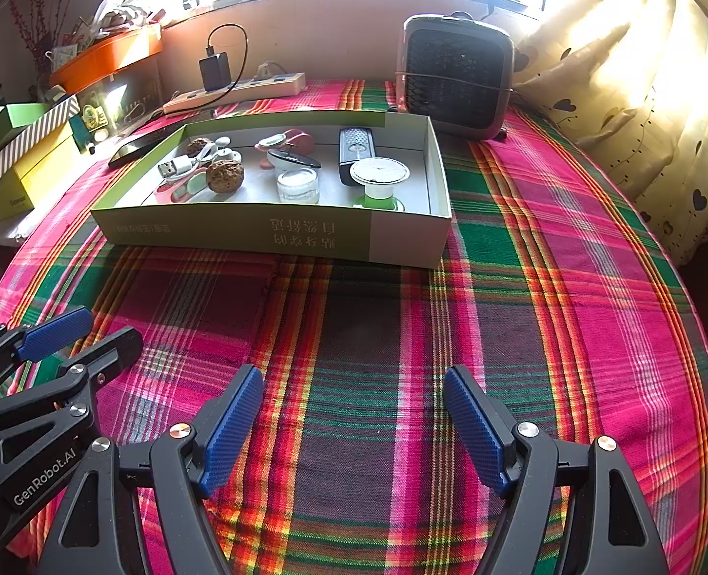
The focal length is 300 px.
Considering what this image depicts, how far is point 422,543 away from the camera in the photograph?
0.08 metres

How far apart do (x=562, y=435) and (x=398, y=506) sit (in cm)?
7.9

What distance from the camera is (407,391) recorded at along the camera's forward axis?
117 millimetres

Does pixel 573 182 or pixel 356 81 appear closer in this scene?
pixel 573 182

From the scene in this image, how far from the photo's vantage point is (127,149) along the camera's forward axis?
0.29 m

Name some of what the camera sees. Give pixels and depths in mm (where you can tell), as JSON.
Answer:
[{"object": "black remote", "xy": [357, 148], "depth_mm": 198}, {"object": "small white jar", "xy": [298, 186], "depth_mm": 177}, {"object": "small heater", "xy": [456, 80], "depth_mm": 226}, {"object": "curtain", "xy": [646, 87]}]

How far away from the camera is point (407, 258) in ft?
0.50

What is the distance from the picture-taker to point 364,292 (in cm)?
14.9

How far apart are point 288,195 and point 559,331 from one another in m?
0.18

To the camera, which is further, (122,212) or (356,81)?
(356,81)

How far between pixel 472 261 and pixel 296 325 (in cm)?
10.2

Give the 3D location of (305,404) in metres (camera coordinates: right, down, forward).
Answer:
(-0.019, 0.047, 0.114)

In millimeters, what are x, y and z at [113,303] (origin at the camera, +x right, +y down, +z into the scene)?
(-151, 10, 144)

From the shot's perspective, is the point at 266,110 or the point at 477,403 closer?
the point at 477,403

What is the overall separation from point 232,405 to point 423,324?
0.299 ft

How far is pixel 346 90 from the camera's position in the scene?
400 millimetres

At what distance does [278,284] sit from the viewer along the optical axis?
15.2cm

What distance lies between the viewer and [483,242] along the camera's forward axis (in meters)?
0.17
